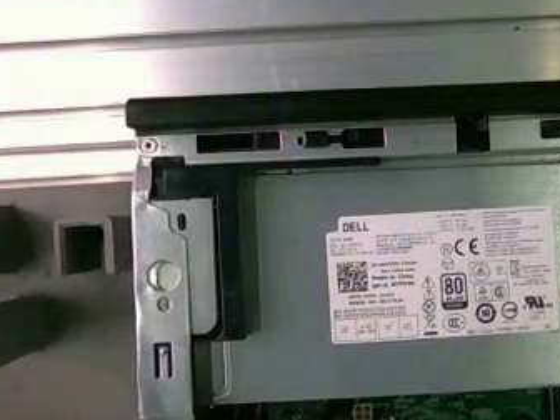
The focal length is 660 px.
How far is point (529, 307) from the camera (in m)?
0.222
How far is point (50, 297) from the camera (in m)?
0.370
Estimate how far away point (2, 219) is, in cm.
35.6
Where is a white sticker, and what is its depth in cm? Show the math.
Pixel: (424, 274)
Edge pixels: (328, 281), (553, 268)
Apparent span = √((553 − 328)² + (281 − 268)²) = 225 px
Real span ≈ 7.6 cm
Distance = focal length × real span / apparent span = 660 × 7.6 / 225 = 22.3 cm
